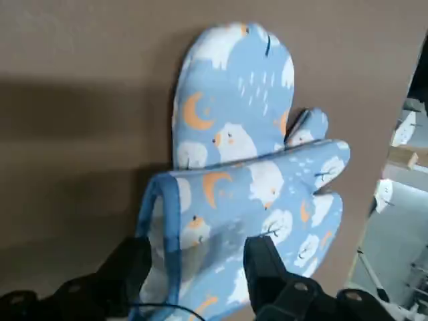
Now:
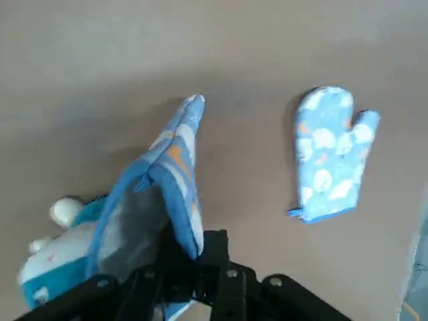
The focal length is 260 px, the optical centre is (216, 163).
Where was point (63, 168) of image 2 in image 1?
out of view
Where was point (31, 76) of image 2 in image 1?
out of view
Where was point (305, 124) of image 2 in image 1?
[197, 105]
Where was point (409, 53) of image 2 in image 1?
[372, 28]
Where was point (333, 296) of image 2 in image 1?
out of view
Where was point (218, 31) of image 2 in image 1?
out of view
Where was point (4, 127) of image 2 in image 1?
out of view
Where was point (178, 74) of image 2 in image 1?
out of view
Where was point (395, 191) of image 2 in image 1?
[328, 249]
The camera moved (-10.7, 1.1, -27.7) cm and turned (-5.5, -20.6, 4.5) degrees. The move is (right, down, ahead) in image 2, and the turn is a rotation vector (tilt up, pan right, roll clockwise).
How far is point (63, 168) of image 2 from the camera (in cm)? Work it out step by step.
Match in image 1: out of view, so can't triangulate
Estimated depth: about 36.9 cm
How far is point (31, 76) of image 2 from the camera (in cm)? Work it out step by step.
Match in image 1: out of view, so can't triangulate
Estimated depth: about 32.0 cm
